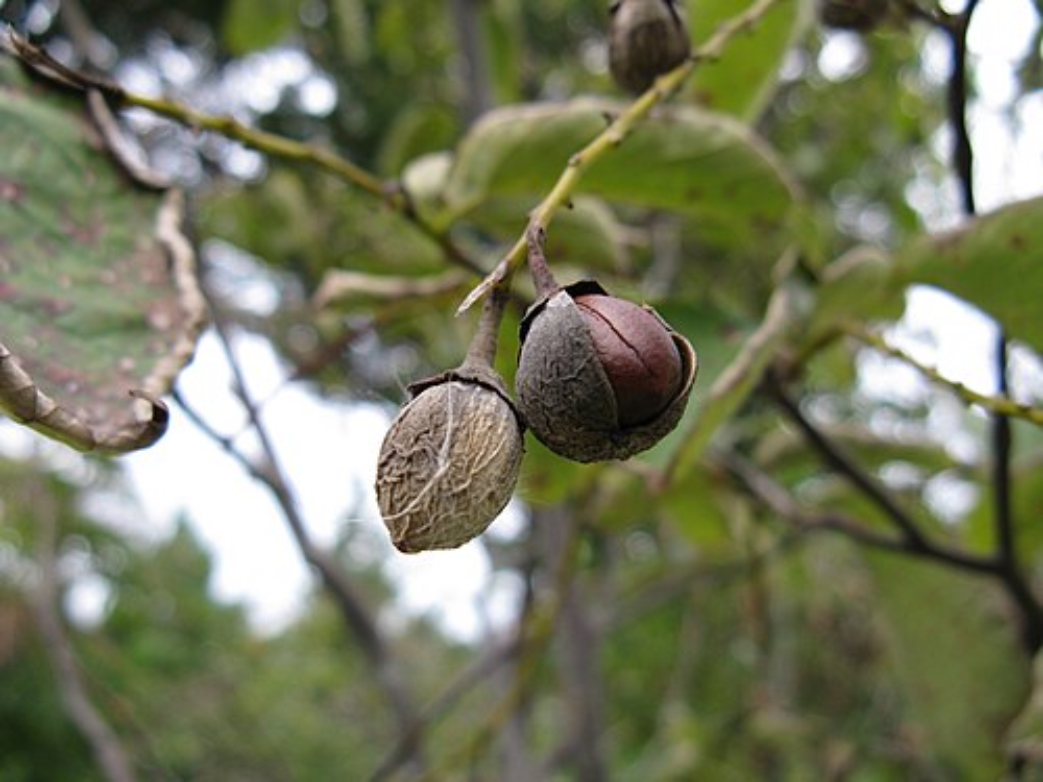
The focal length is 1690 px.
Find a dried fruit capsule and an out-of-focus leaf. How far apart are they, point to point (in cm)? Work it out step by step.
Dried fruit capsule: pixel (451, 453), depth ≈ 12.6 cm
Out-of-focus leaf: pixel (633, 167), depth ≈ 18.5 cm
Gap across the image ≈ 3.4 cm
Depth gap = 18.5 − 12.6 = 5.9 cm
Distance = √(gap across the image² + depth gap²) = √(3.4² + 5.9²) = 6.8 cm
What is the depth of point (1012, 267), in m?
0.174
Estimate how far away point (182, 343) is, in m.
0.151
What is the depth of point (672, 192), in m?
0.191
